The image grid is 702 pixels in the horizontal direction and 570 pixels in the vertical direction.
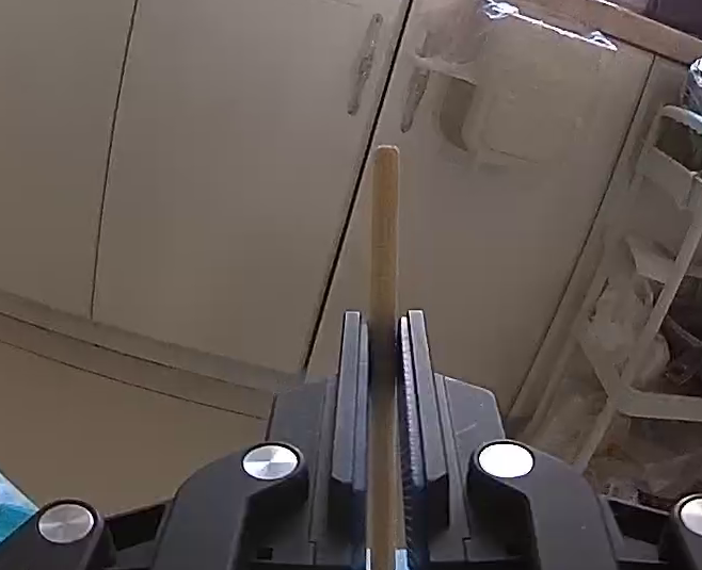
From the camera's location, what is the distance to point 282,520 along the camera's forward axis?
0.261 feet

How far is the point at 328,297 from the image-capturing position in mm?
1011

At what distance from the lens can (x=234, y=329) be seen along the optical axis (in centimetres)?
104.5

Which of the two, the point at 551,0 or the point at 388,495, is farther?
the point at 551,0

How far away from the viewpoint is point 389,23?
0.81 m

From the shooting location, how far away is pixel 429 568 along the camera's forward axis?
0.07 metres

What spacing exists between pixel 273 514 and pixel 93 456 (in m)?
0.92

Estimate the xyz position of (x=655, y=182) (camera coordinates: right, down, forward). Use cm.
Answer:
(40.9, -12.6, 80.7)

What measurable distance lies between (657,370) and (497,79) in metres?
0.44

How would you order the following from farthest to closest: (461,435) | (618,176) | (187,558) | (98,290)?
1. (98,290)
2. (618,176)
3. (461,435)
4. (187,558)

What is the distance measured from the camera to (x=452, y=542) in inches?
2.89

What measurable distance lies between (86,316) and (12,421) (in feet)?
0.77

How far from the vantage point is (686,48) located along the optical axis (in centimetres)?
81.0

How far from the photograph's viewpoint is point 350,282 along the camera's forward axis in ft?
3.26

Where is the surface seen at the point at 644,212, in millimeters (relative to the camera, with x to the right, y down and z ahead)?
(405, -89, 838)

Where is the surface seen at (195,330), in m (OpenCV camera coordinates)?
(-0.252, 0.079, 1.052)

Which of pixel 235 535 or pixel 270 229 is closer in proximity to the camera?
pixel 235 535

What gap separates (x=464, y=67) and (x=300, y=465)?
0.72 m

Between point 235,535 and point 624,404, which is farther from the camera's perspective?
point 624,404

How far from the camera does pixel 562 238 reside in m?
0.95

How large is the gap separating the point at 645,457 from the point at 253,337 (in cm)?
64.7

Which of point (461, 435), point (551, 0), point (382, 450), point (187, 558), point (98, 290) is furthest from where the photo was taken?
point (98, 290)

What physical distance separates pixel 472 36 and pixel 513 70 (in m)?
0.07
